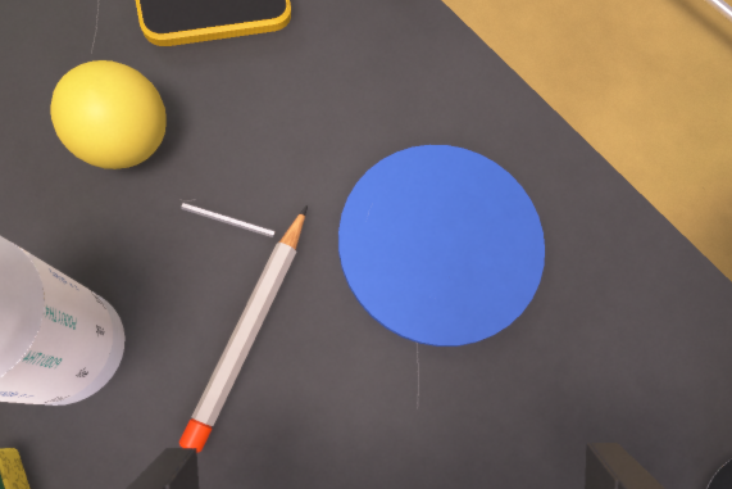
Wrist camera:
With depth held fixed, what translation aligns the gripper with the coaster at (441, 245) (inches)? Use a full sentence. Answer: The sideways and vertical offset from the gripper's axis to the coaster at (441, 245) is 0.9 inches to the right and 1.9 inches up.
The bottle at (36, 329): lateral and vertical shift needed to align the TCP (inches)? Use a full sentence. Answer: The end effector points straight at the bottle at (36, 329) after shifting 3.9 inches to the left and 1.4 inches up.
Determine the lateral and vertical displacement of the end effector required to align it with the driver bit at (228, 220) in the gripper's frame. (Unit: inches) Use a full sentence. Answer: Lining up the fingers on the driver bit at (228, 220) means moving them 2.7 inches to the left and 2.4 inches up.
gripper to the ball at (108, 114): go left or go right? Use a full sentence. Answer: The lateral correction needed for the ball at (108, 114) is to the left.
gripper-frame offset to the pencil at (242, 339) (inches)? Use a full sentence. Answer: In gripper coordinates, the offset from the fingertips to the pencil at (242, 339) is 2.3 inches to the left, 0.5 inches up and 3.4 inches forward.
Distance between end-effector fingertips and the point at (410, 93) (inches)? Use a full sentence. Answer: Measured from the fingertips, the point at (410, 93) is 7.5 inches away.
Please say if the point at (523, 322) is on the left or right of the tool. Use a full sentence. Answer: Relative to the end effector, the point at (523, 322) falls on the right.
